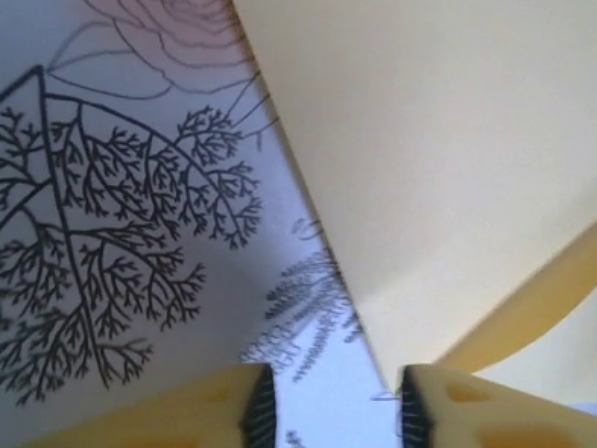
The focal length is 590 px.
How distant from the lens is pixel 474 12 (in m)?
0.106

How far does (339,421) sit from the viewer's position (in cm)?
12.0

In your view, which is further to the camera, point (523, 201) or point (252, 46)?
point (523, 201)

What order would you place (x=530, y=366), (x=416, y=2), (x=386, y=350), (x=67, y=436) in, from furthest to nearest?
(x=530, y=366)
(x=386, y=350)
(x=416, y=2)
(x=67, y=436)

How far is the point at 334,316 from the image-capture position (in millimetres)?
111

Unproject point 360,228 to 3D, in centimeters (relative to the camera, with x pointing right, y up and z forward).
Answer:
(1.1, -0.1, 10.8)

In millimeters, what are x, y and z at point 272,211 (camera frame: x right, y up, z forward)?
(-4, 2, 98)

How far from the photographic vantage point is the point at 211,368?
10.1 centimetres

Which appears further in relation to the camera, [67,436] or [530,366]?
[530,366]

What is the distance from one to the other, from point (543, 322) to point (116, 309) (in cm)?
10.3

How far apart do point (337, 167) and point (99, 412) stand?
5.4cm

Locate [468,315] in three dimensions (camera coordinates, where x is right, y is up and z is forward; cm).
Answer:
(3.7, -2.0, 12.9)

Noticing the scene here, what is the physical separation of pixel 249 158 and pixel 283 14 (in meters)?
0.023

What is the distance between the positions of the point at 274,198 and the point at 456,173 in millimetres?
40

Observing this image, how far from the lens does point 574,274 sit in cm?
14.5

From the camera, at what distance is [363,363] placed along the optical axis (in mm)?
118

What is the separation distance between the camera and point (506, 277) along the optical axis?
132mm

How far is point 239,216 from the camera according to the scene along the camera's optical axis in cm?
9.5

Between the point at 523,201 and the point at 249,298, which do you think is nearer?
the point at 249,298

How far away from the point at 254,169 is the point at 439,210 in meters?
0.042

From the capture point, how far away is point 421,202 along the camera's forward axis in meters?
0.113

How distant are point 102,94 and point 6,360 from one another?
0.039 metres

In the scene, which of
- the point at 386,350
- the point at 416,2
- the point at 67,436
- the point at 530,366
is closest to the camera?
the point at 67,436
